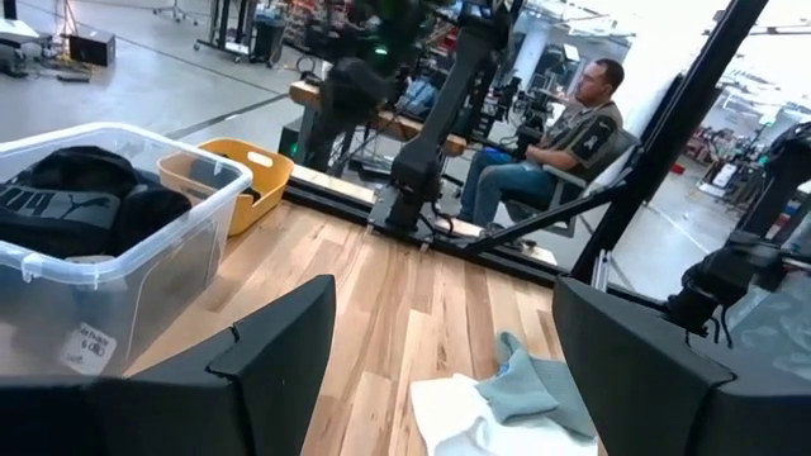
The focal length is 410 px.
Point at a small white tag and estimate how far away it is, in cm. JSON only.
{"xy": [85, 354], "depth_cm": 33.4}
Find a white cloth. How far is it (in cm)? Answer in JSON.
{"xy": [460, 428], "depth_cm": 40.6}
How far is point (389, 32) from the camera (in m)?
0.45
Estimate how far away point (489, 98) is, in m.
2.78
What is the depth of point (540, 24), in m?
3.93
